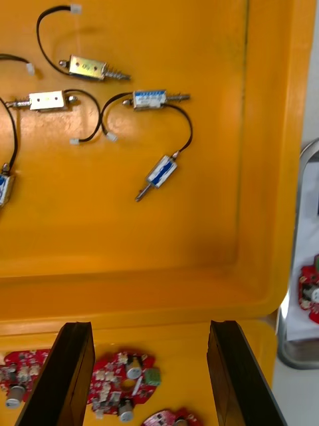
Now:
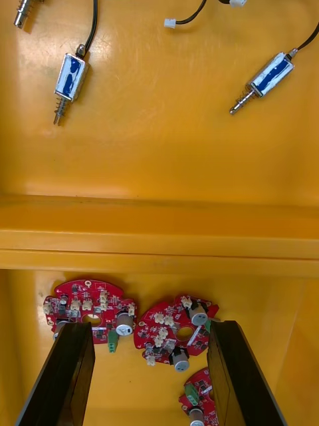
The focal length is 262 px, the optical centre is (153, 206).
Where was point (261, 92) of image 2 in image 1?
[156, 185]
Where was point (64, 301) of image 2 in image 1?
[13, 369]
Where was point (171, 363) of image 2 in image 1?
[118, 414]
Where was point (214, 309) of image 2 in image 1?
[151, 360]
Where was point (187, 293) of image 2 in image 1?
[124, 350]
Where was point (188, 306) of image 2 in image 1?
[124, 362]
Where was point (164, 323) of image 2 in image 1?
[105, 379]
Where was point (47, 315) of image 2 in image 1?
[0, 383]
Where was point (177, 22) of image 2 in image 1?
[79, 141]
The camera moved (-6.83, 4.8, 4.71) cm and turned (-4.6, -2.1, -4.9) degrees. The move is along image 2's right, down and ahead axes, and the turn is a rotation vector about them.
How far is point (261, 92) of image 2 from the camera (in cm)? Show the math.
Same point in image 1: (156, 185)
Lens distortion: small
With the camera's turn undone = (156, 185) rotated by (4.6, 2.1, 4.9) degrees = (168, 164)
Disparity in x = 168 − 261 = -93 px
Pixels from centre = 168 − 153 = 15 px
Depth = (focal length × move right − pixels from centre × move ahead) / disparity = (262 × (-6.83) − 15 × 4.71) / (-93) = (-1789.46 − 70.65) / (-93) = -1860.11 / (-93) = 20.0 cm
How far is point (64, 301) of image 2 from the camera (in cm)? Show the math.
Same point in image 1: (13, 369)
Lens distortion: small
With the camera's turn undone = (13, 369) rotated by (4.6, 2.1, 4.9) degrees = (19, 327)
Disparity in x = 19 − 64 = -45 px
Pixels from centre = 19 − 153 = -134 px
Depth = (focal length × move right − pixels from centre × move ahead) / disparity = (262 × (-6.83) − (-134) × 4.71) / (-45) = (-1789.46 − (-631.14)) / (-45) = -1158.32 / (-45) = 25.7 cm
